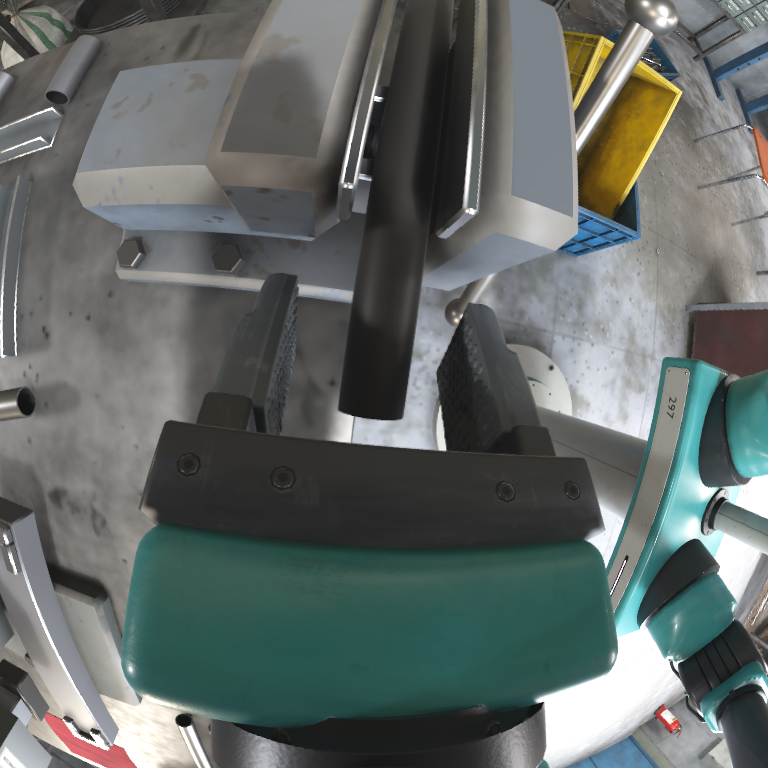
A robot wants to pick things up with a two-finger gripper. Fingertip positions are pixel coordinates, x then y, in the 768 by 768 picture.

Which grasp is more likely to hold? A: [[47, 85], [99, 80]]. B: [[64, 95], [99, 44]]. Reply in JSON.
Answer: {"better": "A", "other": "finger_hits_object"}

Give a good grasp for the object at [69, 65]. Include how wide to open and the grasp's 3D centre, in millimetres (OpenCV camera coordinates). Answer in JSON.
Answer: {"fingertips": [[34, 105], [112, 58]], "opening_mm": 81, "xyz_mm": [-252, -244, 138]}

